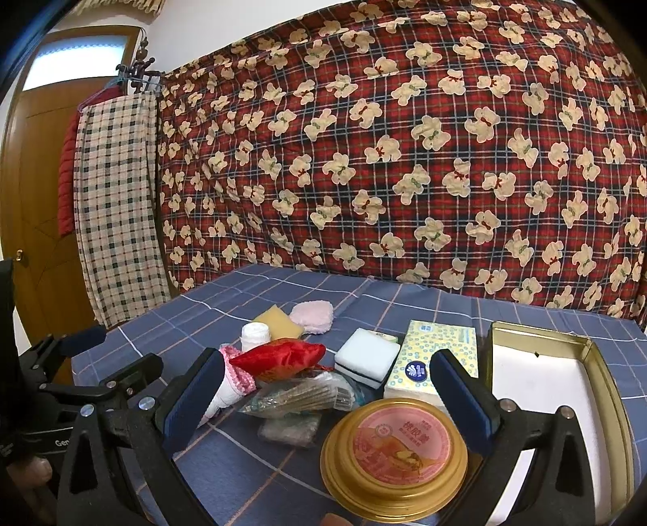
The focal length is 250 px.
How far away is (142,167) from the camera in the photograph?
71.6 centimetres

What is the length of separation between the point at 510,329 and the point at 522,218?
0.25m

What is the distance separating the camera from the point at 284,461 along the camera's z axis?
0.18 meters

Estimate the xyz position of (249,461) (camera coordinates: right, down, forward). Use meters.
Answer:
(-0.072, 0.170, 0.176)

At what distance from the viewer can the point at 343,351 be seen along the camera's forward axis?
0.27 meters

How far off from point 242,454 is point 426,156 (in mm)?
534

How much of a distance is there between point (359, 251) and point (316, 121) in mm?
314

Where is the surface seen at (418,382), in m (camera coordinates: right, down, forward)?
(0.086, 0.097, 0.207)

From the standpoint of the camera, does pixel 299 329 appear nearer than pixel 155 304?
Yes

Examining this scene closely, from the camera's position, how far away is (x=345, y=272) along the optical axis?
60.0 cm

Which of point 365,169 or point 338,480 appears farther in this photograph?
point 365,169

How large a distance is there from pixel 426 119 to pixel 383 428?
0.49 meters

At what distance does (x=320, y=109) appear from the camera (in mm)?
467

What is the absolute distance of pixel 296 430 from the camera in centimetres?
20.1

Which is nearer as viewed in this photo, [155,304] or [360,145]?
[360,145]

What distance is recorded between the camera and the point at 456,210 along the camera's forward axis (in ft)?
1.41

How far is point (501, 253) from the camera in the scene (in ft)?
1.38
